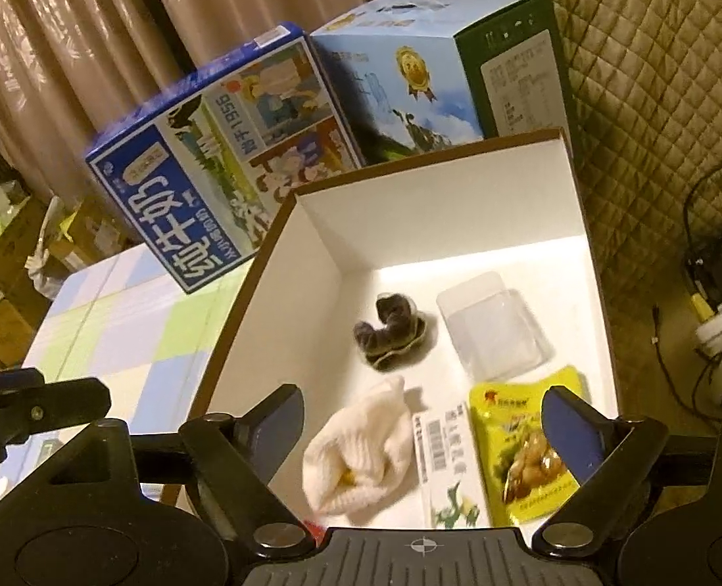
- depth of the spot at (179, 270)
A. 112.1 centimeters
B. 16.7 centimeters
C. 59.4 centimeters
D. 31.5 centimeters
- C
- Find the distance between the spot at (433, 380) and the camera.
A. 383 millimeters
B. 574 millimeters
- A
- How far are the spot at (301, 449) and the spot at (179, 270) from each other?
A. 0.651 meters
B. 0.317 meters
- B
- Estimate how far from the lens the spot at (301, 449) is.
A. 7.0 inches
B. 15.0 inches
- B
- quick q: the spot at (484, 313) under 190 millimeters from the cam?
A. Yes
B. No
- B
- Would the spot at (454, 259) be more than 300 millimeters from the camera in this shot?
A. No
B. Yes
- B
